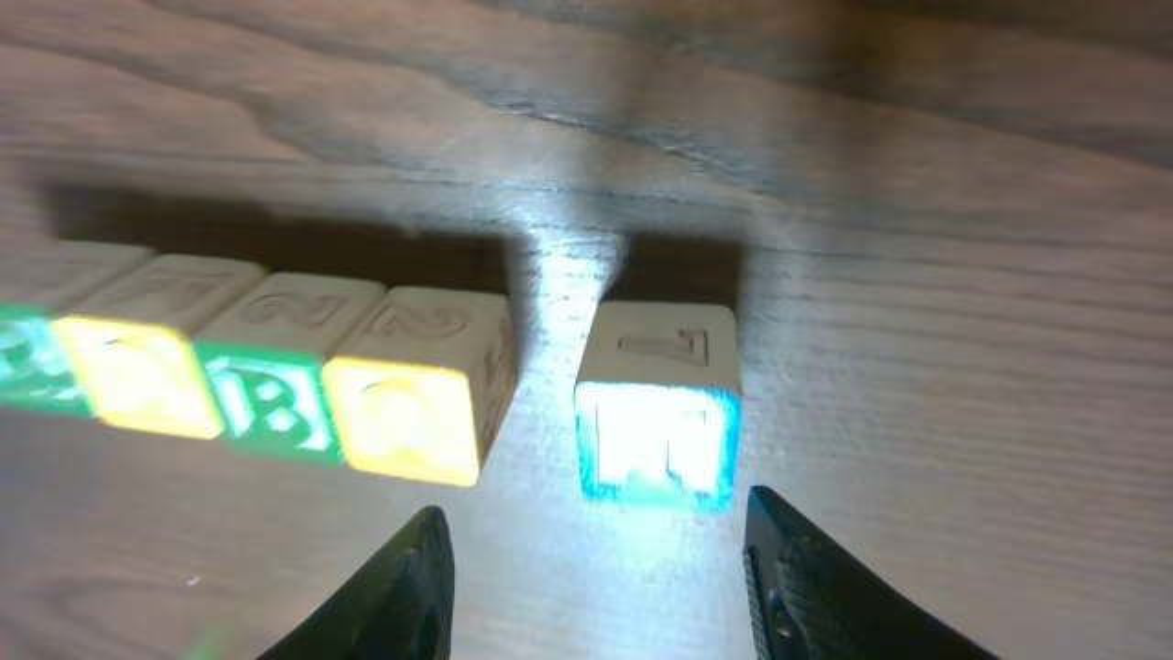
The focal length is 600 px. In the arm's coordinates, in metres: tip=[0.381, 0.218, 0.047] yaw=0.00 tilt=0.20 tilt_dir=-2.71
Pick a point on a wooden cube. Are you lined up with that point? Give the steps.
Wooden cube: pixel (123, 330)
Where the gripper would land: (602, 450)
Gap right in the image: about -0.100 m
Gap up in the image: about 0.016 m
Image right, in the arm's axes = (cos(yaw), sin(yaw)) = (cos(0.00), sin(0.00)) = (1.000, 0.000)
Image up, in the arm's axes = (-sin(yaw), cos(yaw)) = (0.000, 1.000)
Move = gap right * image right + gap up * image up = -0.100 * (1.000, 0.000) + 0.016 * (0.000, 1.000) = (-0.100, 0.016) m
New position = tip + move = (0.381, 0.218) + (-0.100, 0.016) = (0.281, 0.234) m
Length of the move = sqrt((-0.100)^2 + 0.016^2) = 0.101 m
Lined up (within 0.02 m)? 0.101 >= 0.02, so no
